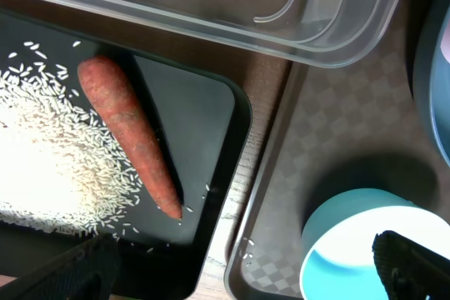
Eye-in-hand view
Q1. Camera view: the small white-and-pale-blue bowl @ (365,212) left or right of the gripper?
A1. I'd say right.

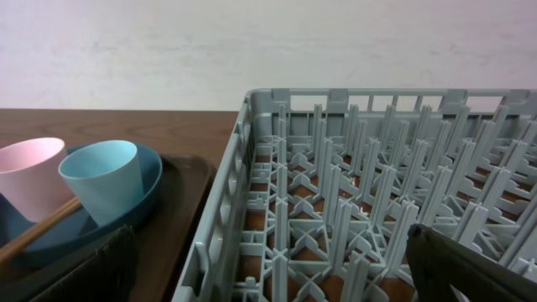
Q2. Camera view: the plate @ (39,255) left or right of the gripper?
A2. I'd say left.

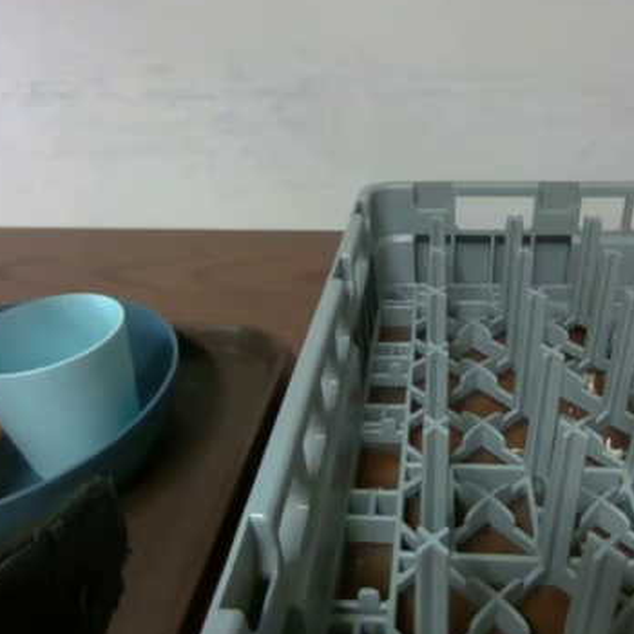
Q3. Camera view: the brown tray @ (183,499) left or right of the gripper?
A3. I'd say left.

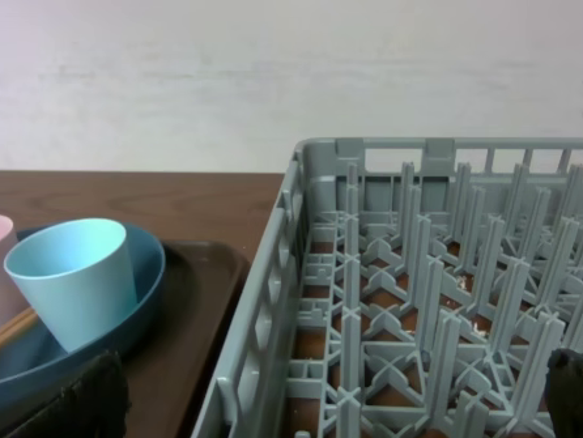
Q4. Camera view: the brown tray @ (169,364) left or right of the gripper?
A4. I'd say left.

